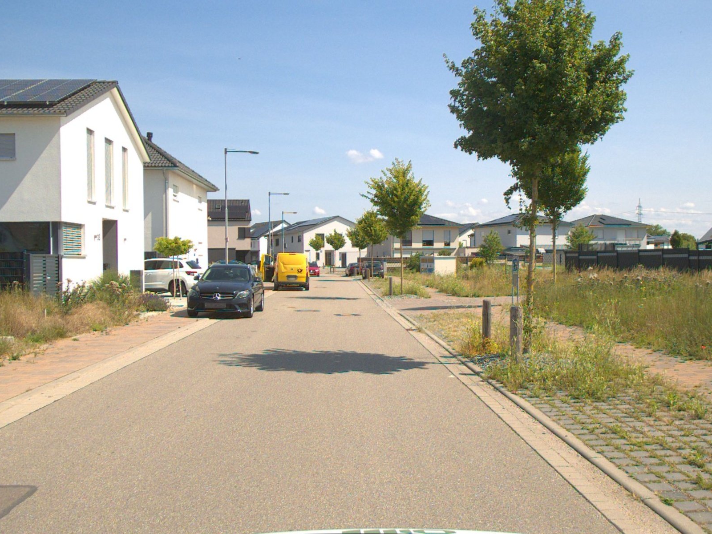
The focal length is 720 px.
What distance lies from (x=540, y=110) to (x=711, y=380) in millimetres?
4204

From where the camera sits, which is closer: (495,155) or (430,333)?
(495,155)

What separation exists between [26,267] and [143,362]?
372 inches

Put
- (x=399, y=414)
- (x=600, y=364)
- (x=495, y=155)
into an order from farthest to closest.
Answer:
(x=495, y=155) → (x=600, y=364) → (x=399, y=414)

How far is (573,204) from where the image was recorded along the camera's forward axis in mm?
23986

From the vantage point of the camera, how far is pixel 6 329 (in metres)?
13.1

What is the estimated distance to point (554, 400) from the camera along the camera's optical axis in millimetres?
7899

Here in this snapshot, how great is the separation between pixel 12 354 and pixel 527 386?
795cm

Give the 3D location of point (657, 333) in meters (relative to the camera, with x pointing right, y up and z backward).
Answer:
(5.24, -1.11, -12.47)

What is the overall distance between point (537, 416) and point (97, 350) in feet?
26.4

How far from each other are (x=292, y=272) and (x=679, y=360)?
30202mm

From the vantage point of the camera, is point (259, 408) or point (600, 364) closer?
point (259, 408)

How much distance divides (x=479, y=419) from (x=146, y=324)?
11990 mm

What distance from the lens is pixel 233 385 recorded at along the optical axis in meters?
9.05

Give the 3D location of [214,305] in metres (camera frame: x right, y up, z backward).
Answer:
(-3.88, -0.99, -19.72)

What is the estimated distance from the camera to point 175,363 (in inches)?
433

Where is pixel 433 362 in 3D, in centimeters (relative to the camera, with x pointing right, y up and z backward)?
(122, -143, -1133)

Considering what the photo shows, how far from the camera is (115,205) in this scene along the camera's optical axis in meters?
26.3

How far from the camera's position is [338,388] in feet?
29.1

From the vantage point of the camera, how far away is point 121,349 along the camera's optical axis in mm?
12491

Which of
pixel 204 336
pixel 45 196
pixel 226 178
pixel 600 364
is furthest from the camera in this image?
pixel 226 178

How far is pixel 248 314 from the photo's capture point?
20083 mm

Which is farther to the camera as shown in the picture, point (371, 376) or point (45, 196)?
point (45, 196)
